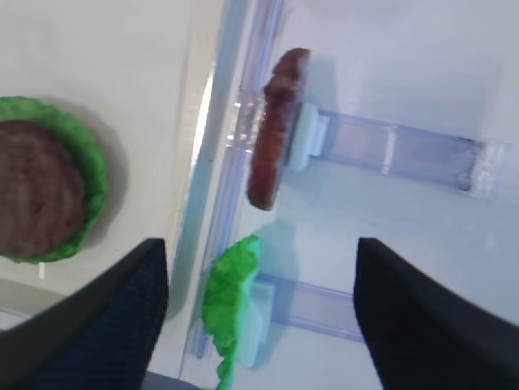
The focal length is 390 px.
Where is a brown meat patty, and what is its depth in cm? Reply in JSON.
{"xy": [42, 197], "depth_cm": 25.1}
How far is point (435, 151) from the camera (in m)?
0.267
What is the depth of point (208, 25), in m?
0.271
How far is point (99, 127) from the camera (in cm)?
29.2
